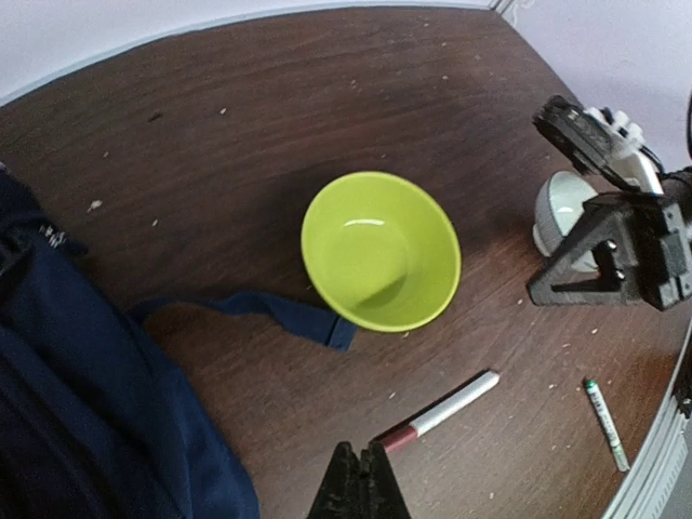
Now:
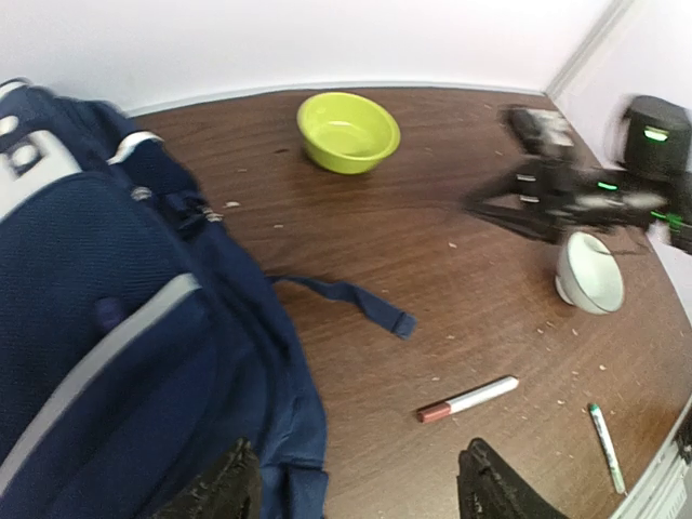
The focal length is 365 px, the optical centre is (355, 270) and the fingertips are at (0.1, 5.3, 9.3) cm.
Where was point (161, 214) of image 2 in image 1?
out of view
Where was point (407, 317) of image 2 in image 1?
[343, 319]
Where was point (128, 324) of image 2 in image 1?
out of view
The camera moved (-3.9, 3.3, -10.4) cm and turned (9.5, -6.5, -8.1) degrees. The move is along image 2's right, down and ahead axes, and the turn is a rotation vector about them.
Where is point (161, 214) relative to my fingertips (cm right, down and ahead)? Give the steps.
Match in image 1: out of view, so can't triangulate
Depth by eye ≈ 22.6 cm
Right of the camera ≈ -13.4 cm
Down from the camera ≈ -3.9 cm
From the fingertips = (right, down, depth) - fingertips = (-13.4, -3.9, 22.6) - (0.1, 5.3, 9.3) = (-13.5, -9.2, 13.3) cm
Is that point where the fingertips would close? no
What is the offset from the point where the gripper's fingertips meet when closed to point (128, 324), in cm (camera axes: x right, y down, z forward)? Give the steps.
Match in image 1: out of view, so can't triangulate
Depth by eye ≈ 14.2 cm
Right of the camera ≈ -10.3 cm
Down from the camera ≈ 2.4 cm
From the fingertips = (right, down, depth) - fingertips = (-10.3, 2.4, 14.2) - (0.1, 5.3, 9.3) = (-10.4, -2.9, 4.9) cm
Is that point where the fingertips would close? no
